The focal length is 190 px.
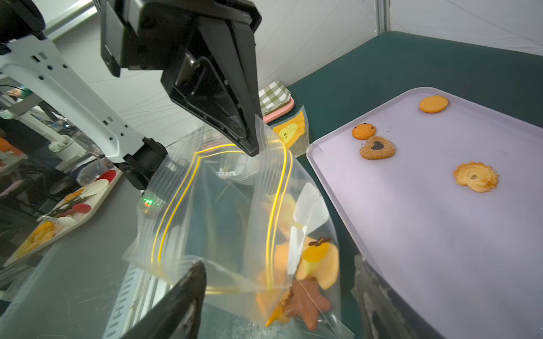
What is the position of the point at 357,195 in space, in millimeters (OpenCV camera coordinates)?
(123, 43, 297)

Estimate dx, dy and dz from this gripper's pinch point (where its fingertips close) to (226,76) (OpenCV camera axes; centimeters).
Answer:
(-3.6, -10.6, 3.3)

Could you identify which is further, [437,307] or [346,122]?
[346,122]

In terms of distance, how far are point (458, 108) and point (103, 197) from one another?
0.96 meters

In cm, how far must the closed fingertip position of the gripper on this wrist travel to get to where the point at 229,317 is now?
22.2

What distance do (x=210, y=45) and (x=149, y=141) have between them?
36.4 cm

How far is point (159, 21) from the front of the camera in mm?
112

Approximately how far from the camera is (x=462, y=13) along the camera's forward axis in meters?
0.44

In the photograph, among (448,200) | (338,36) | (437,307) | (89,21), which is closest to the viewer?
(437,307)

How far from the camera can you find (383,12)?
0.64 m

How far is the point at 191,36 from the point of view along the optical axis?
0.402 feet

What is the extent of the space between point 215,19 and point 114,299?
0.47 m

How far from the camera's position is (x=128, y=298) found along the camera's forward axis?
337 millimetres

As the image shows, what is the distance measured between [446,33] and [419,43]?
0.189 feet

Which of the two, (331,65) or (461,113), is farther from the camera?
(331,65)

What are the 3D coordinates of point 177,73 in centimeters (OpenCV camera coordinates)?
(-7.4, -6.3, 13.9)

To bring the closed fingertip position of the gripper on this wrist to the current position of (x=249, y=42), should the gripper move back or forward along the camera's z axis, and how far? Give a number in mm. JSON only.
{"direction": "forward", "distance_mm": 37}

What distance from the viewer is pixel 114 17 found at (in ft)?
0.38

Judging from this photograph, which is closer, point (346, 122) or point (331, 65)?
point (346, 122)

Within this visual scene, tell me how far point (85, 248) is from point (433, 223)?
75.5cm

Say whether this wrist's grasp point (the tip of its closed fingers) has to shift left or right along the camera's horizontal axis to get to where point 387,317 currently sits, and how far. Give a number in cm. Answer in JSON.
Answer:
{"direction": "right", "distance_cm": 3.8}

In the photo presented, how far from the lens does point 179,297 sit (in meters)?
0.08

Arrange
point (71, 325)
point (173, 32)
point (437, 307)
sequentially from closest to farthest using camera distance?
point (173, 32)
point (437, 307)
point (71, 325)

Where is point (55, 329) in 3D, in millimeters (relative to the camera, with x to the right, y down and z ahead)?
(-417, 285, 357)

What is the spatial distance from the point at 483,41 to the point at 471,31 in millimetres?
34

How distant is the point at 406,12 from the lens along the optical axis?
0.57 meters

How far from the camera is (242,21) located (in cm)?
12.8
